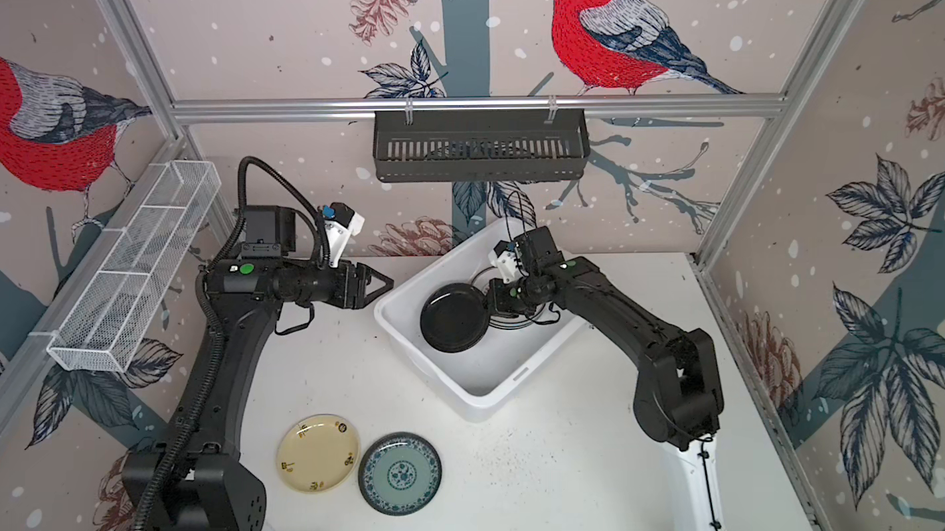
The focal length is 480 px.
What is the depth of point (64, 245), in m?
0.722
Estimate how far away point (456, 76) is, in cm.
94.0
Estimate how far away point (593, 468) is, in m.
0.898
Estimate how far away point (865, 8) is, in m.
0.787
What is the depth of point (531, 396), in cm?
99.0
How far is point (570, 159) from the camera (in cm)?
94.0
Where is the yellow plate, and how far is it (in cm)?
(318, 454), 90.7 cm
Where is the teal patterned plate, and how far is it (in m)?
(400, 474), 0.882 m
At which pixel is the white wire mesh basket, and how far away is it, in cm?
(101, 331), 71.0 cm
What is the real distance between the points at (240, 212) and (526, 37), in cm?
61.0
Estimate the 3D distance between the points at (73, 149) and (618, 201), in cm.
106.3
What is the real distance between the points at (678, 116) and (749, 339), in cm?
52.3
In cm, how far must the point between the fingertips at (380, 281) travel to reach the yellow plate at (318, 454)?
37.0
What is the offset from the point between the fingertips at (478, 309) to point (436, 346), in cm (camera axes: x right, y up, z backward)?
-8.5, -7.5, 1.0
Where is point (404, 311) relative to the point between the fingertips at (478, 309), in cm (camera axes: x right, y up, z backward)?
-15.3, -0.4, -1.5
